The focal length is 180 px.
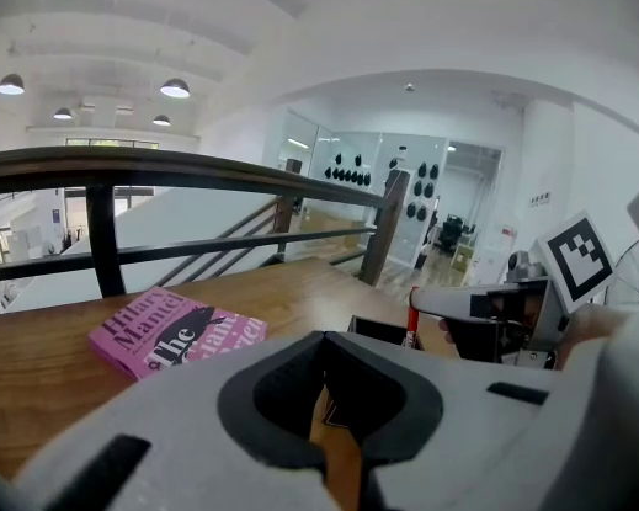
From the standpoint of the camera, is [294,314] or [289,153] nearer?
[294,314]

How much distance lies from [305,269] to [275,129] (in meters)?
3.227

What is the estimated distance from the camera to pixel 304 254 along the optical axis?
113.31 inches

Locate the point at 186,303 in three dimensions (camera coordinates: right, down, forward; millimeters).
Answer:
(-234, 88, 286)

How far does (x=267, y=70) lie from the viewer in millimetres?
2086

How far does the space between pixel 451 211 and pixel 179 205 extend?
4.724 meters

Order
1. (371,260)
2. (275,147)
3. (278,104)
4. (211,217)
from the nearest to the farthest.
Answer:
(371,260)
(211,217)
(278,104)
(275,147)

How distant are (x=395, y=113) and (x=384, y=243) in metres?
2.968

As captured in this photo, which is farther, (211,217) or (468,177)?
(468,177)

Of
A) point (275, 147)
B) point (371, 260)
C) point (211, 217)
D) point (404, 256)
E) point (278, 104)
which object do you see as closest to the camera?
point (371, 260)

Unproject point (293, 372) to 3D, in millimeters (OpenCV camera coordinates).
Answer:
(-11, 52, 75)

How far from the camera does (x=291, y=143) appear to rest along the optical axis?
10.882 feet

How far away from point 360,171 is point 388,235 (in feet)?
8.677

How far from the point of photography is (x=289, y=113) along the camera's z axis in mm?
2955

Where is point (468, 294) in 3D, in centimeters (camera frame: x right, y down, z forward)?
(13.2, 3.7, 13.8)

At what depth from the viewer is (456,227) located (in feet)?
11.948

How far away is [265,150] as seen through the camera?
2.845 meters

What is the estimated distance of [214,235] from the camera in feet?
5.916

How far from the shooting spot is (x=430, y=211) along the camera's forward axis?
284.8 cm

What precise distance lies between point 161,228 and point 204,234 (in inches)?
16.90

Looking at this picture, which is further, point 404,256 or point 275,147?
point 404,256

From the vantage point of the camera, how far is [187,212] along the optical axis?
1.537 m

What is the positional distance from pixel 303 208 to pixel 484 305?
4118 millimetres
